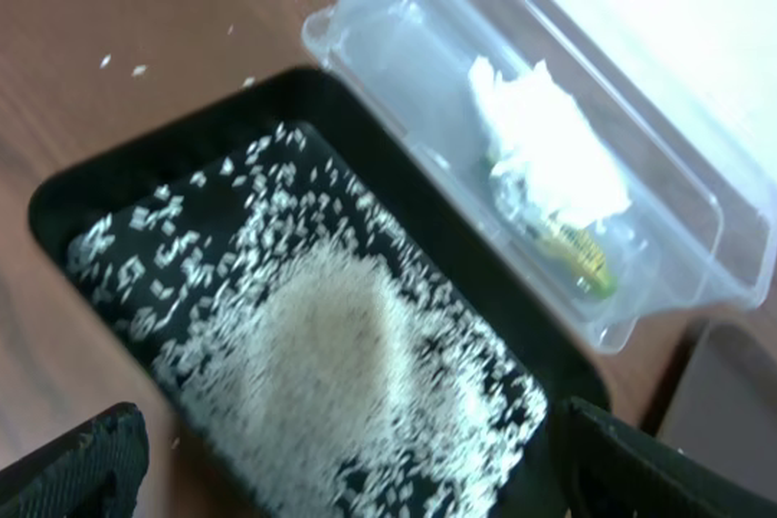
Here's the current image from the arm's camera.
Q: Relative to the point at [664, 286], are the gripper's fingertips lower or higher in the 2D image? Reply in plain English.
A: In the 2D image, the gripper's fingertips appear lower than the point at [664, 286].
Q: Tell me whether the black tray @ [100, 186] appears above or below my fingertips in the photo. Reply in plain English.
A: In the photo, the black tray @ [100, 186] is above the fingertips.
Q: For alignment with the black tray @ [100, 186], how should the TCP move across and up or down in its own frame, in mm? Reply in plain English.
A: Aligning the claw with the black tray in the end effector's frame takes 115 mm left and 7 mm up.
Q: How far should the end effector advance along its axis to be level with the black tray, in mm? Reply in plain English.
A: The along-axis distance from the fingertips to the black tray works out to 142 mm.
